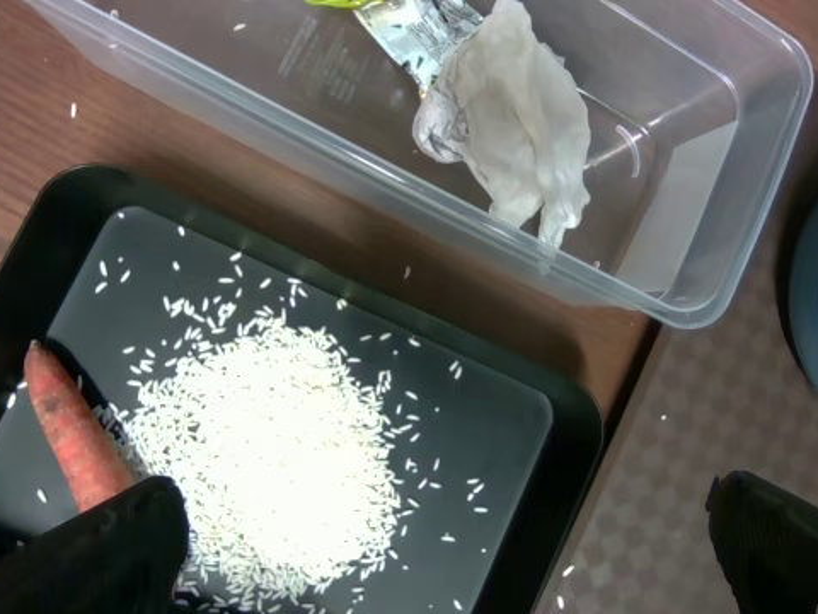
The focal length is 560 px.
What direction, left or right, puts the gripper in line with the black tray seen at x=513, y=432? right
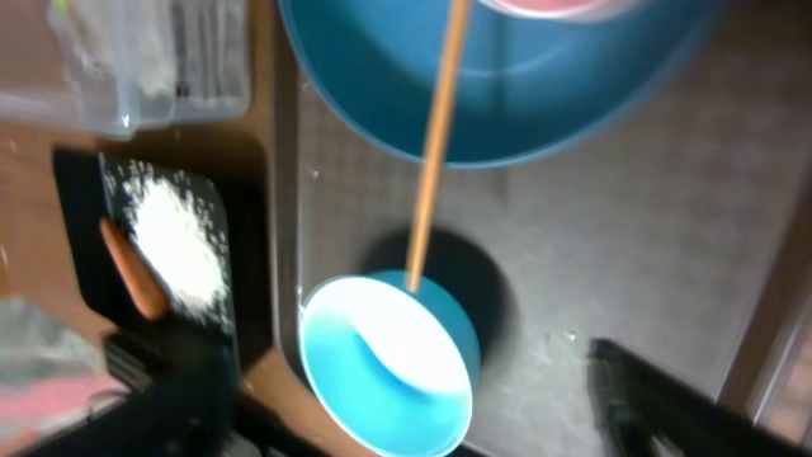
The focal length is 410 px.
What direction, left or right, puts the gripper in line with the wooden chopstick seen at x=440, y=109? right
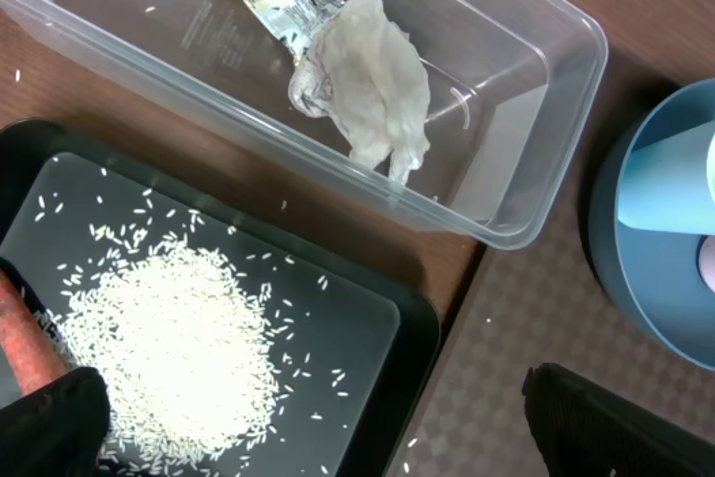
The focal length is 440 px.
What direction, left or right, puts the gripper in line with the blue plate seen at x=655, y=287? right
